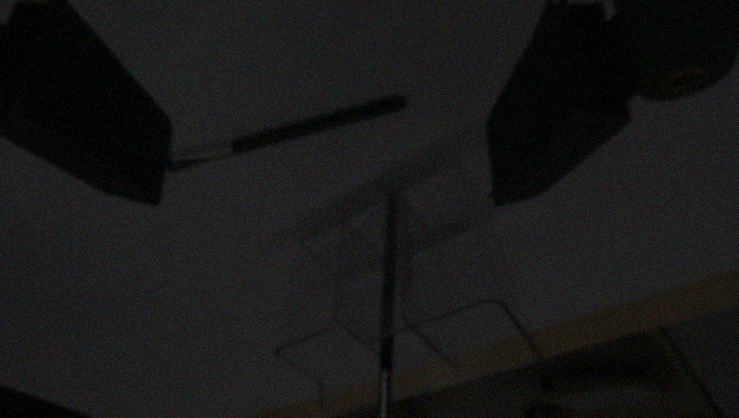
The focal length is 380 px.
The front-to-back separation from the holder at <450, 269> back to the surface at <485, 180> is 6.4 centimeters.
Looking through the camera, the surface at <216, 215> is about 25.9 centimeters away.
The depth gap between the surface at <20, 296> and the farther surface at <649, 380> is 131.3 centimeters.
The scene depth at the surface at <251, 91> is 20.2 centimeters.
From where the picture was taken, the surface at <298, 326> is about 20.9 centimeters away.
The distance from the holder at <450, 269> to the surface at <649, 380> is 201.5 centimeters.
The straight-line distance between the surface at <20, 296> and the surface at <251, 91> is 30.0 centimeters.
